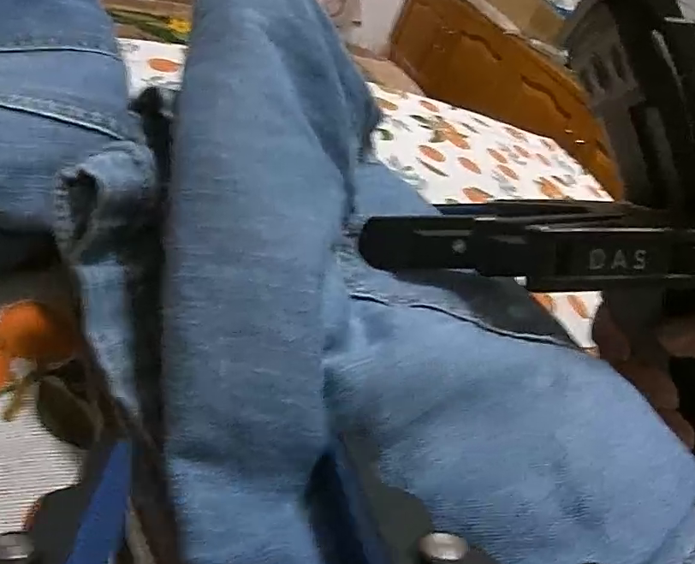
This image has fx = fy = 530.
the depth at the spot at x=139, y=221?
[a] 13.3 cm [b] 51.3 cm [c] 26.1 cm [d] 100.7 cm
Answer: a
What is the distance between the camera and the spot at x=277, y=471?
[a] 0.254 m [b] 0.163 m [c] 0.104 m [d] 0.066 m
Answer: c
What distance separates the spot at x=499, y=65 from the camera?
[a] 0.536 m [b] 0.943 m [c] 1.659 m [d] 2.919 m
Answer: c
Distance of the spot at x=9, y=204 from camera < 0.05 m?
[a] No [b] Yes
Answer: a
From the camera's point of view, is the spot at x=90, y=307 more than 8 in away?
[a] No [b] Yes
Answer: a
